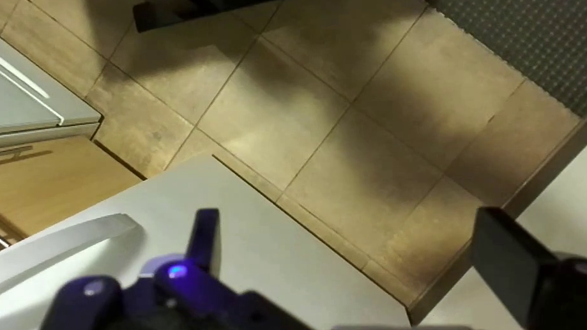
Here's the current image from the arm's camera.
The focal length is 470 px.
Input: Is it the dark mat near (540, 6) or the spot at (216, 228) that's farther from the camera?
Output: the dark mat near (540, 6)
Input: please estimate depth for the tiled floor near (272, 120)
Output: around 1.5 m
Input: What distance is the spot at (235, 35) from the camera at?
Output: around 1.4 m
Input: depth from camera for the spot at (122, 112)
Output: around 1.5 m
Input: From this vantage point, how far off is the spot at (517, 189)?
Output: around 1.5 m
